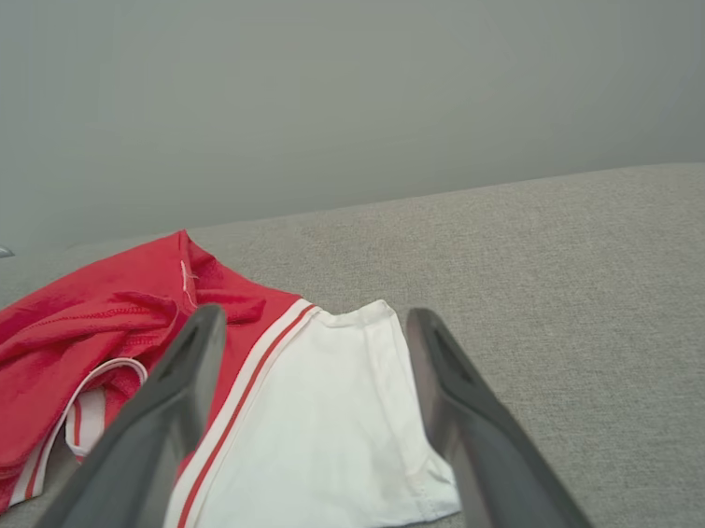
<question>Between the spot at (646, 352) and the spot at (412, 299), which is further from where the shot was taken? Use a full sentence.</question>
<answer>In terms of distance to the camera, between the spot at (412, 299) and the spot at (646, 352) the larger belongs to the spot at (412, 299).</answer>
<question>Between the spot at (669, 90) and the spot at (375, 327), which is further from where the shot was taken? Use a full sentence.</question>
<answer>In terms of distance to the camera, between the spot at (375, 327) and the spot at (669, 90) the larger belongs to the spot at (669, 90).</answer>
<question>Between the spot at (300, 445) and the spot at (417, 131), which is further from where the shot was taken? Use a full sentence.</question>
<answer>In terms of distance to the camera, between the spot at (417, 131) and the spot at (300, 445) the larger belongs to the spot at (417, 131).</answer>
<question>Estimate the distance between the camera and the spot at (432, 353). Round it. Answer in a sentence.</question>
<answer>The camera's distance to the spot at (432, 353) comes out to 0.09 meters.</answer>
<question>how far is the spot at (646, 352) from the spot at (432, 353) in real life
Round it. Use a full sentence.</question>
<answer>The distance separating the spot at (432, 353) and the spot at (646, 352) is roughly 0.22 meters.</answer>
